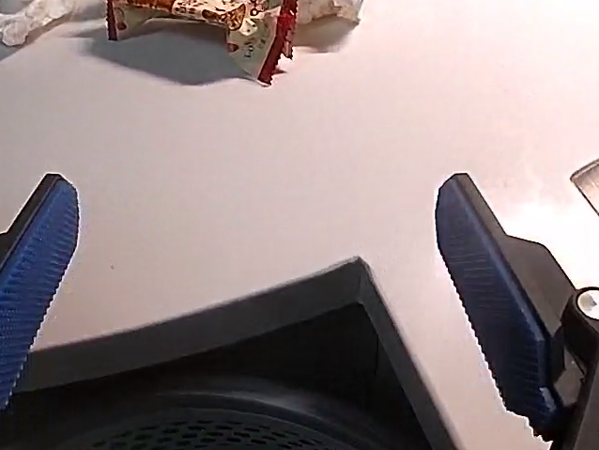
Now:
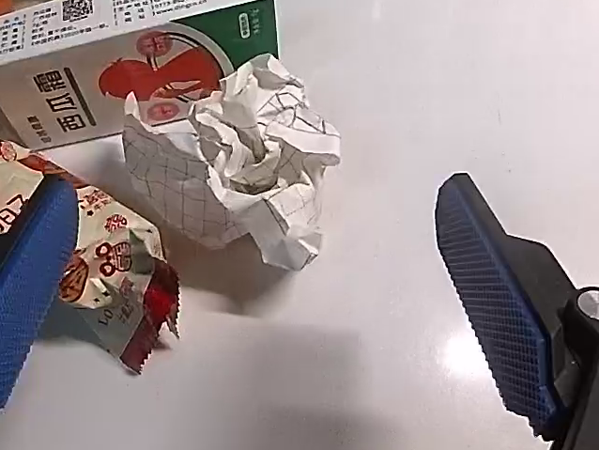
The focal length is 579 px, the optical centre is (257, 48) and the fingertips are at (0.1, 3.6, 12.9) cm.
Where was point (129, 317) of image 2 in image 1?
[265, 43]
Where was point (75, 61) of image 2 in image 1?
out of view
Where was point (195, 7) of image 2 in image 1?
out of view
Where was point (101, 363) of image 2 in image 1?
[243, 85]
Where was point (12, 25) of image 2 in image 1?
out of view
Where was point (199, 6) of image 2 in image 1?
out of view
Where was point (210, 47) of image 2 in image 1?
out of view
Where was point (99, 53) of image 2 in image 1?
out of view
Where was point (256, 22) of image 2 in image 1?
out of view
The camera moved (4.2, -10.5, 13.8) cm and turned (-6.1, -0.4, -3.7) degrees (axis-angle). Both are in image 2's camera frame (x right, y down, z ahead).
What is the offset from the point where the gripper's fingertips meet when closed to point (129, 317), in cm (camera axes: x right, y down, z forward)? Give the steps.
Same point in image 1: (265, 43)
Lens distortion: too large to triangulate
Depth ≈ 14.0 cm
Right of the camera ≈ -3.4 cm
Down from the camera ≈ 7.2 cm
Offset = (right, down, depth) - fingertips = (-3.4, 7.2, 14.0) - (0.1, 3.6, 12.9) = (-3.5, 3.6, 1.1) cm
Is that point where the fingertips would close? no
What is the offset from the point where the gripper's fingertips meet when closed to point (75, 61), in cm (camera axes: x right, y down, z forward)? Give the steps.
Same point in image 1: out of view, so can't triangulate
Depth ≈ 17.6 cm
Right of the camera ≈ -5.7 cm
Down from the camera ≈ 0.4 cm
Offset = (right, down, depth) - fingertips = (-5.7, 0.4, 17.6) - (0.1, 3.6, 12.9) = (-5.8, -3.2, 4.7) cm
Is that point where the fingertips would close? no
